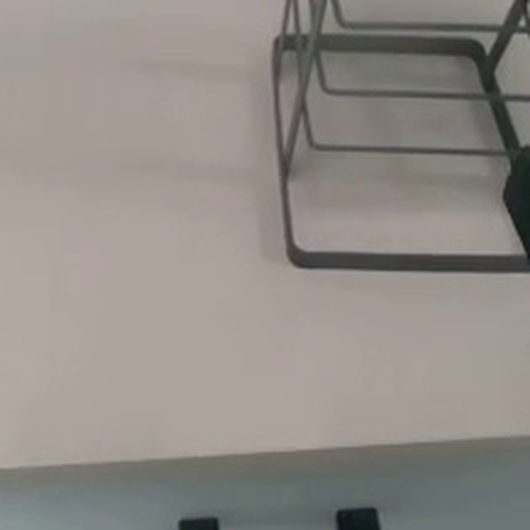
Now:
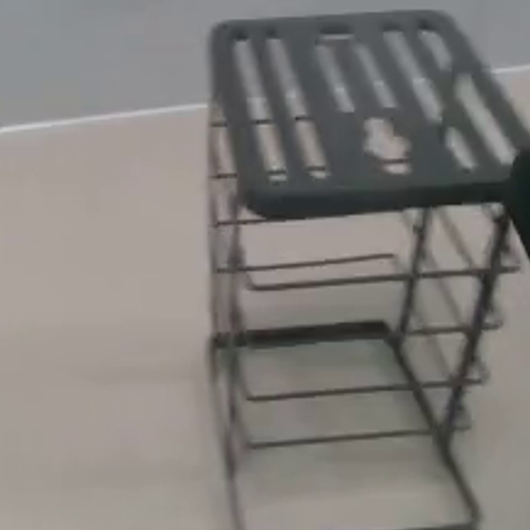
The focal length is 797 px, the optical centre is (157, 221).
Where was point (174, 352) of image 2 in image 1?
[234, 48]
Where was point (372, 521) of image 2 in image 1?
[434, 242]
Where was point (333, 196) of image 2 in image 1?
out of view
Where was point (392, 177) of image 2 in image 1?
out of view
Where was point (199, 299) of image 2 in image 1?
out of view
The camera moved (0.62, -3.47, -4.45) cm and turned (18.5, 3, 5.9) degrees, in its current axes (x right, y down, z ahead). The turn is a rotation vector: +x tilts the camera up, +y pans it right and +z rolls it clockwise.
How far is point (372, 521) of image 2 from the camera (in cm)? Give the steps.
Match in image 1: (434, 242)
Lens distortion: small
Corrected for the turn = (434, 242) rotated by (-18.5, -3, -5.9) degrees = (416, 479)
Disparity in x = 416 - 372 = 44 px
Pixels from centre = 416 - 157 = 259 px
Depth = (focal length * move right - pixels from centre * move ahead) / disparity = (797 * 0.62 - 259 * (-4.45)) / 44 = (494.14 - (-1152.55)) / 44 = 1646.69 / 44 = 37.4 cm
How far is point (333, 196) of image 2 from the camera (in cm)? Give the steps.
Match in image 1: out of view, so can't triangulate
Estimated depth ~ 26.7 cm
